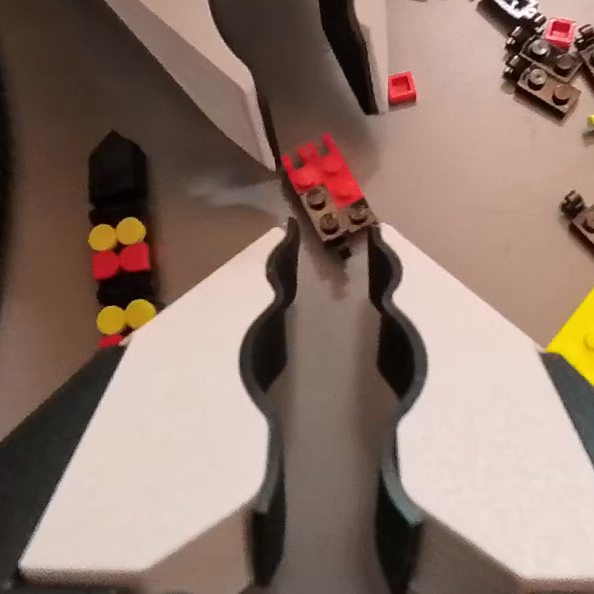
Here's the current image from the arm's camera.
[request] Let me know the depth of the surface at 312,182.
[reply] About 170 millimeters.
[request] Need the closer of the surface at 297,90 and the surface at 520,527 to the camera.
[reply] The surface at 520,527.
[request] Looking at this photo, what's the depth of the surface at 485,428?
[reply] About 79 millimeters.
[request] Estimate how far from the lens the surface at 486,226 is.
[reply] About 164 millimeters.
